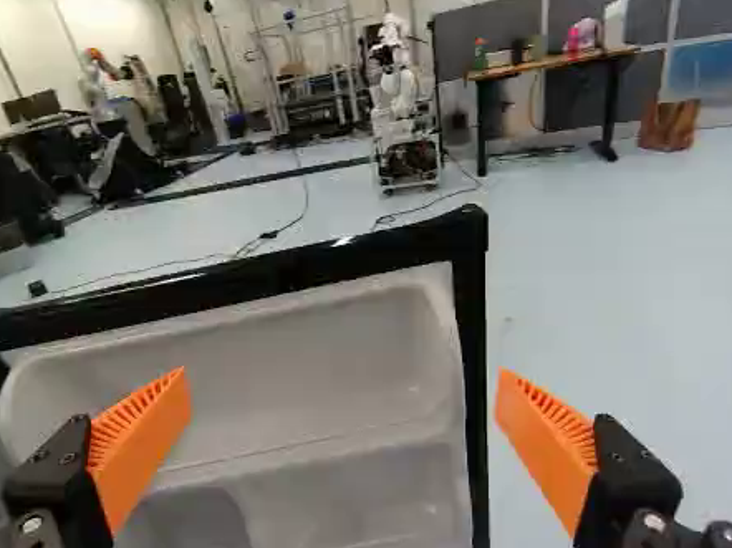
Q1. Which is the closer of the two, point column 73, row 305 or point column 394, row 459?
A1. point column 73, row 305

Q2. Which is nearer to the camera, would you say: point column 361, row 118 or point column 439, row 457?
A2. point column 439, row 457

Q3. From the camera, how far is the liner @ column 282, row 348 in centimeters? Digits only.
A3. 32.9

Q4. please estimate depth for point column 202, row 146
Give it in centimeters. Digits only.
A4. 728.2

Q5. Quick one: depth of point column 573, row 274 in centimeters? Digits only.
A5. 173.4

Q6. Depth estimate for point column 139, row 408, please. Give it in centimeters. Digits only.
A6. 13.9

